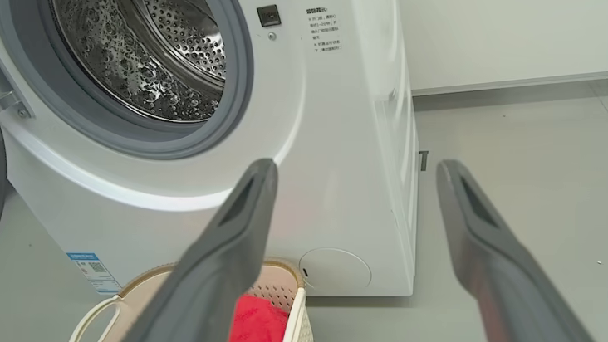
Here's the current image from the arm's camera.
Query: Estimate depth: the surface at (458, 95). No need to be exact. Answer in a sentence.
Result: The camera sees the surface at (458, 95) at a depth of 114 centimetres.
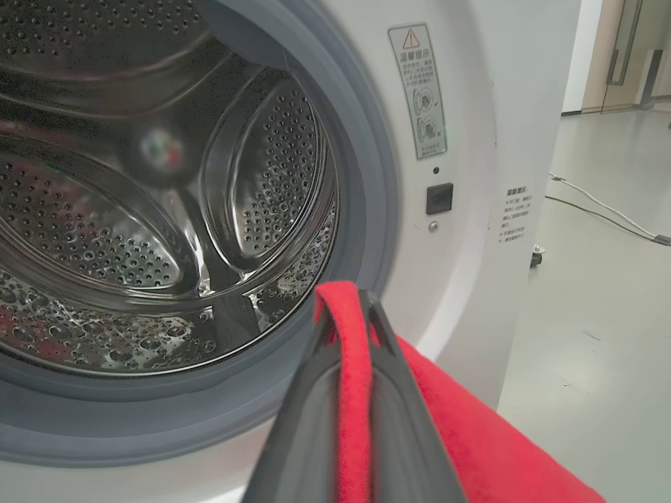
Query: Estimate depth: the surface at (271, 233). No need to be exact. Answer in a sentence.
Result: The camera sees the surface at (271, 233) at a depth of 59 centimetres.
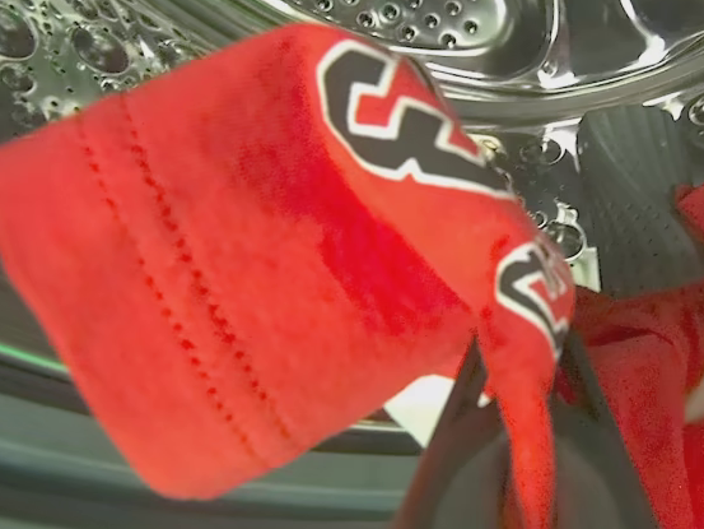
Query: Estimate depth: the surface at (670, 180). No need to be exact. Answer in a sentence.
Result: The camera sees the surface at (670, 180) at a depth of 27 centimetres.
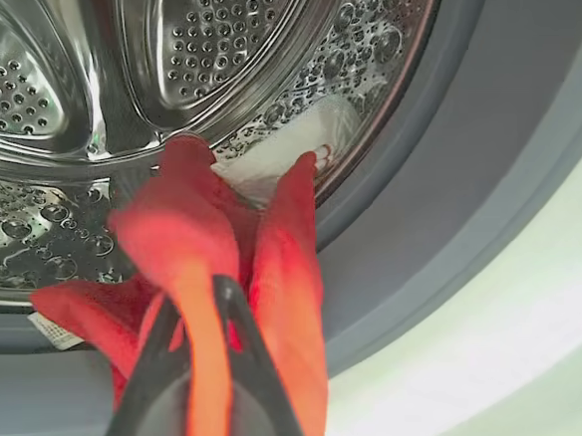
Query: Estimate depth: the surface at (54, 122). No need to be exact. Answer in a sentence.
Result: The camera sees the surface at (54, 122) at a depth of 44 centimetres.
